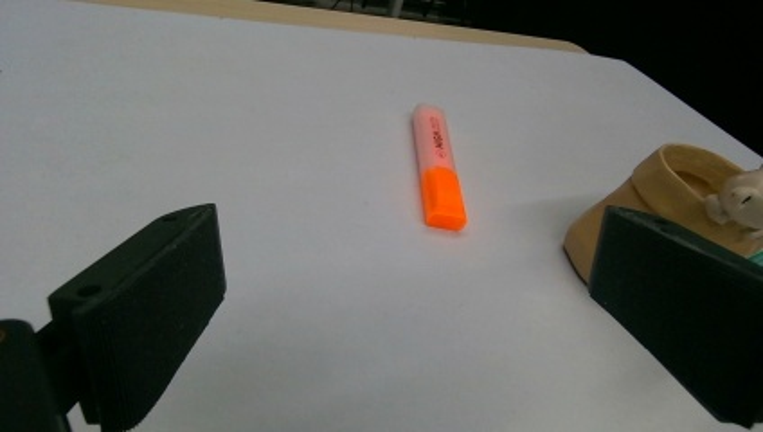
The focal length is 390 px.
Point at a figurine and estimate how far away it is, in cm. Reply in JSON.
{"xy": [735, 206], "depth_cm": 16.7}
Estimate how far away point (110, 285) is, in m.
0.059
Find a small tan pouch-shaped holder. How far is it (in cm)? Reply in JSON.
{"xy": [672, 202], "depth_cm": 19.4}
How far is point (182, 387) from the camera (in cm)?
14.2
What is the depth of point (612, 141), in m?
0.393
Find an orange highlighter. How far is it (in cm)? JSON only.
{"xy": [441, 188], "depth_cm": 24.0}
